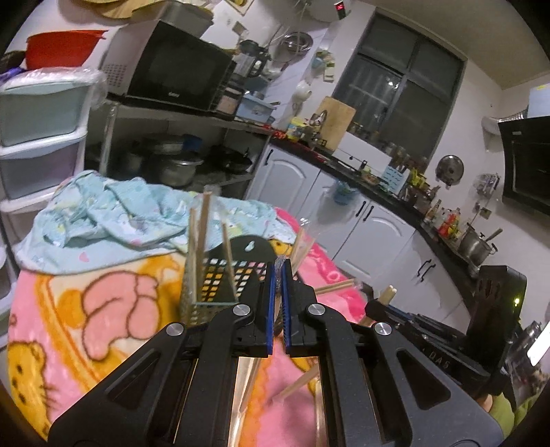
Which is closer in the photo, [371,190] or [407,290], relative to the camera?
[407,290]

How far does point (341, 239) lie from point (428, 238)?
0.65 metres

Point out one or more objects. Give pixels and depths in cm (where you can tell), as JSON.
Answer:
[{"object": "chopstick", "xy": [252, 382], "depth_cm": 24.3}, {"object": "wrapper", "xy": [279, 263]}]

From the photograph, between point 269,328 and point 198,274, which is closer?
point 269,328

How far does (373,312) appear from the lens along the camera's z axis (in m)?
0.18

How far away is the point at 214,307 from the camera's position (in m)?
0.23

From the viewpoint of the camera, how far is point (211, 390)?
0.04 m

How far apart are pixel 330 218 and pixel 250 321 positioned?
4.844ft

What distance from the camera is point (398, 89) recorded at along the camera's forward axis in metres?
1.56

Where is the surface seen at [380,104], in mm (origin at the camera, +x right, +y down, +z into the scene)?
(1063, -1151, 1711)

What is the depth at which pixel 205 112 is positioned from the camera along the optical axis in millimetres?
788

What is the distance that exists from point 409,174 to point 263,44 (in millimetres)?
1678

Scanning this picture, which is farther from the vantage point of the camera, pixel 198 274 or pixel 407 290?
pixel 407 290

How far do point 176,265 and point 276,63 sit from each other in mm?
1749

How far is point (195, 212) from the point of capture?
0.26 m

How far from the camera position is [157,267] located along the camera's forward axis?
0.35 meters

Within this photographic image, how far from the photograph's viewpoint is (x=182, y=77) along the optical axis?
21.78 inches

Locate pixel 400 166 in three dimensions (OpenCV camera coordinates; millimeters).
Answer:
(1164, -486, 1679)
